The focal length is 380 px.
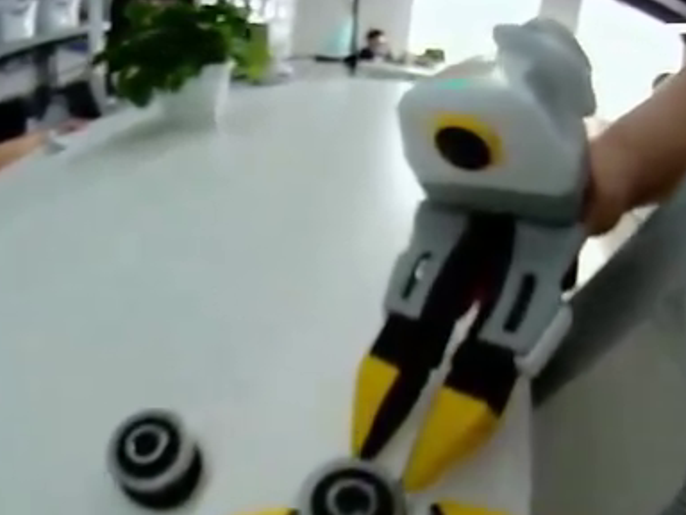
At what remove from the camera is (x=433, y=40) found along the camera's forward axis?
426.8 cm

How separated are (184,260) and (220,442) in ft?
0.566

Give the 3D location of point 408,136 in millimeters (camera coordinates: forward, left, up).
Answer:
(148, -26, 50)

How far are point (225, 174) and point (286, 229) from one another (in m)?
0.181

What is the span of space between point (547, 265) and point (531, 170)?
39 mm

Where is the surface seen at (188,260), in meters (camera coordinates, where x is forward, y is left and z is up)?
(0.288, 0.124, 0.002)

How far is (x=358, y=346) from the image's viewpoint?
216mm

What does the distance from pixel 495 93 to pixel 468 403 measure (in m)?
0.113

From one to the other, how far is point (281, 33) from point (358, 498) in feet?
15.200

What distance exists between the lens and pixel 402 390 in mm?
153

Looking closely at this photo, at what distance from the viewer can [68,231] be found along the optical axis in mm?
342

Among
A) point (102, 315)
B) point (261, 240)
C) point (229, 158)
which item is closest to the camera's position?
point (102, 315)

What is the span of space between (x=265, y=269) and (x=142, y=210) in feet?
0.655

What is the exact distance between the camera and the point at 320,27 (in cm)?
425.5

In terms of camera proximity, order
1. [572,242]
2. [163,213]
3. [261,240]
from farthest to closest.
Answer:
1. [163,213]
2. [261,240]
3. [572,242]

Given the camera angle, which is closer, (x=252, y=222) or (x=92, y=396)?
(x=92, y=396)

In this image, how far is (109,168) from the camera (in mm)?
519

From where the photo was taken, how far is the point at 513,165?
0.130m

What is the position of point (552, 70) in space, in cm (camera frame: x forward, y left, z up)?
(11.4, -7.5, 7.4)

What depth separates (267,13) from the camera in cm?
344.8

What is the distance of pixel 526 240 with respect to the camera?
5.81 inches

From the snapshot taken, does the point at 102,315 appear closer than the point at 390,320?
No

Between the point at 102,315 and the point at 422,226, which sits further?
the point at 102,315
